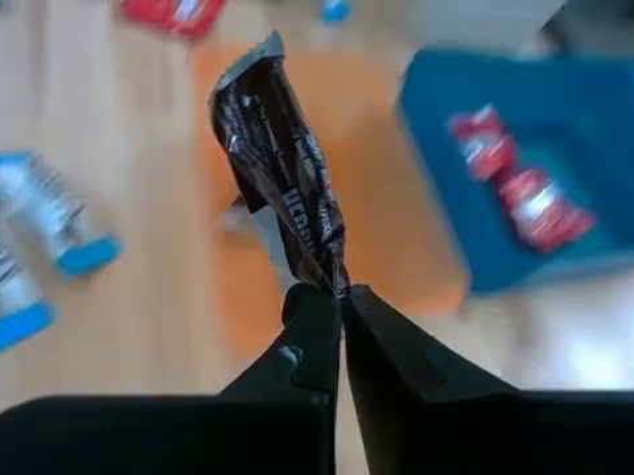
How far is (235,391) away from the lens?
58 mm

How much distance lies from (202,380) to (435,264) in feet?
0.575

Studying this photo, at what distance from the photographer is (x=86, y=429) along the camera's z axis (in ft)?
0.111

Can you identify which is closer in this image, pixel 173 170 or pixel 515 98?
pixel 173 170

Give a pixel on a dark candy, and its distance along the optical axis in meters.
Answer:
(280,164), 0.098 meters

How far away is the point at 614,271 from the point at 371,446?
0.342 metres

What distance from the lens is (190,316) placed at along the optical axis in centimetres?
24.3

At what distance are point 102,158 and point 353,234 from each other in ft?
0.570

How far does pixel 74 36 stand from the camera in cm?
32.3

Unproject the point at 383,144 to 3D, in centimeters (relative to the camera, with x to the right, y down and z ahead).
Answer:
(5.6, -7.8, 36.0)

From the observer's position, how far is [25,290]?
0.714 feet

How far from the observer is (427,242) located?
12.52 inches

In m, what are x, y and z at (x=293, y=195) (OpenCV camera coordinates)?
(-0.005, -0.010, 0.099)

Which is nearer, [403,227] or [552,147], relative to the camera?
[403,227]

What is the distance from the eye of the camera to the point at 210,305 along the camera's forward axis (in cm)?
24.9

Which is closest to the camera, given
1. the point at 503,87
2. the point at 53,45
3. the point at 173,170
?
the point at 173,170

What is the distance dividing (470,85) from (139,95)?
267 millimetres

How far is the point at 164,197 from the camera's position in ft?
0.904
